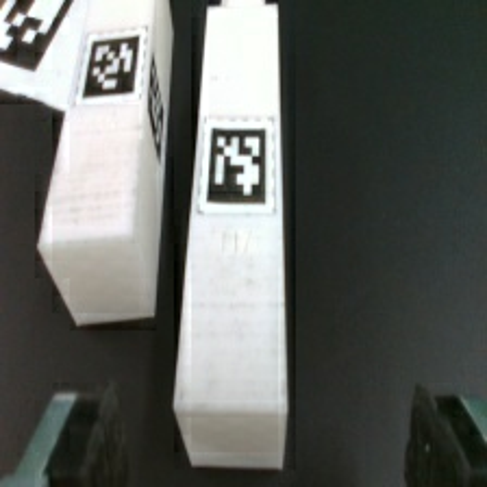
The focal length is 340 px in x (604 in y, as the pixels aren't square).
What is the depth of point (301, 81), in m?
0.178
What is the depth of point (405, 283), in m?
0.136
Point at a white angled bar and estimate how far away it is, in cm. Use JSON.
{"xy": [231, 396], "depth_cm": 9.1}
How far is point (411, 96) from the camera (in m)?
0.172
